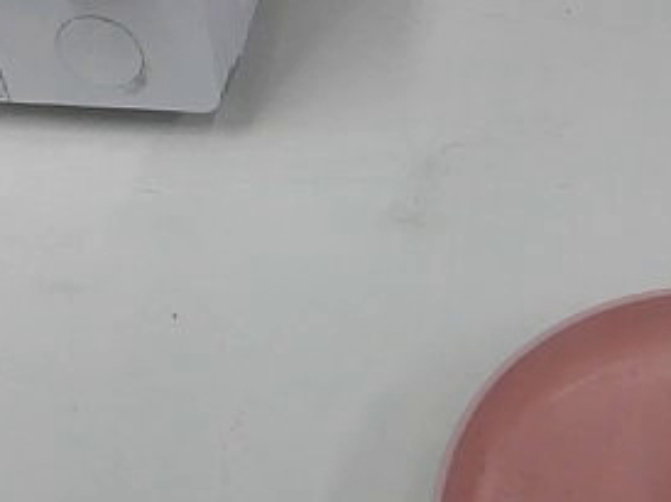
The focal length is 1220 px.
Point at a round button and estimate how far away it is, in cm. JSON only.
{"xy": [99, 50], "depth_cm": 50.3}
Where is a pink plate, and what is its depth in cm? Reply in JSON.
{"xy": [588, 471], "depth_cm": 40.2}
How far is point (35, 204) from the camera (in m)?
0.51
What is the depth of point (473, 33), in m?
0.58
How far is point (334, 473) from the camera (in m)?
0.41
